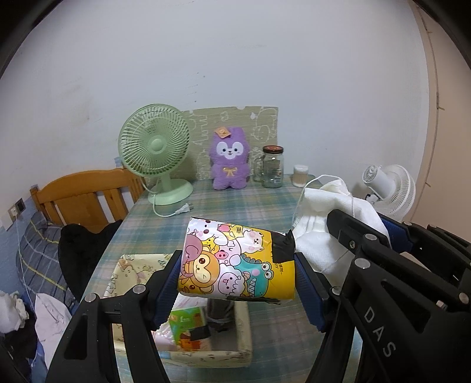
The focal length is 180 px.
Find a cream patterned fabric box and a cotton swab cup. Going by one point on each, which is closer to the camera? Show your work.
Cream patterned fabric box: pixel (241, 333), depth: about 15.6 cm
Cotton swab cup: pixel (300, 175), depth: about 60.9 cm
Compare the depths: 15.6 < 60.9
Closer: cream patterned fabric box
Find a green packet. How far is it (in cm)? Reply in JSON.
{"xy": [184, 324], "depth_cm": 19.6}
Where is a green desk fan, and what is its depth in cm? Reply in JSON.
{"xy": [154, 150], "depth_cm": 42.9}
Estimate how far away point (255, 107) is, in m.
0.587
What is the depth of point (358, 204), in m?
0.103
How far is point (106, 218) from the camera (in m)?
0.757
